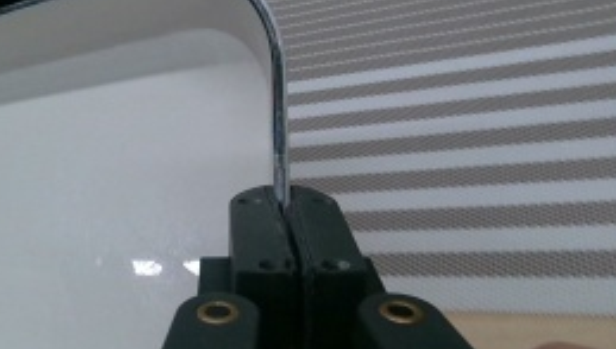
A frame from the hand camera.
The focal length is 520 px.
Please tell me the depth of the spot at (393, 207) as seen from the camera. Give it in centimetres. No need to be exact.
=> About 23 centimetres
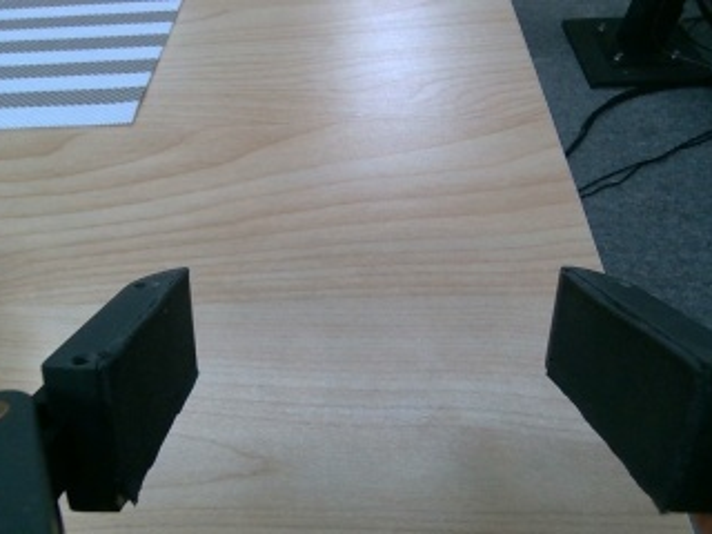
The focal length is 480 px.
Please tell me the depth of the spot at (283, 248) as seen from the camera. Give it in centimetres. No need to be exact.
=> About 16 centimetres
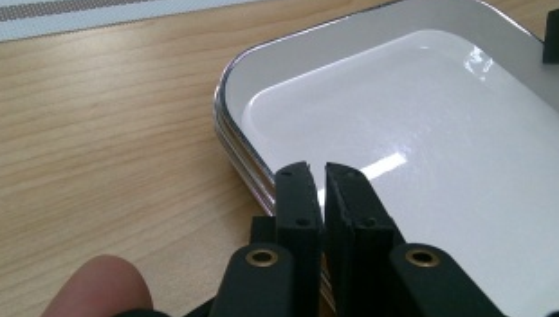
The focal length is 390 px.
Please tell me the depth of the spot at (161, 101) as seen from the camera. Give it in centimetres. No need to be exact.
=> About 17 centimetres
